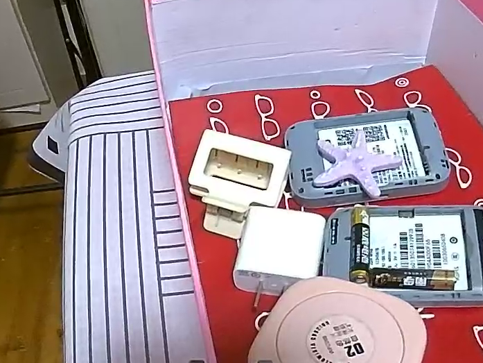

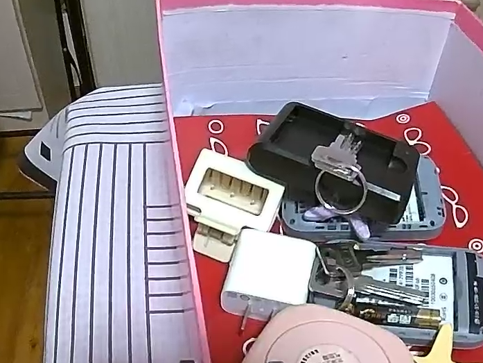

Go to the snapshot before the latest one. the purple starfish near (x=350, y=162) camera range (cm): 29
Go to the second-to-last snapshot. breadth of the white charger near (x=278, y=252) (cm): 4
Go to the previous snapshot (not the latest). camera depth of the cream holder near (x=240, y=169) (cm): 29
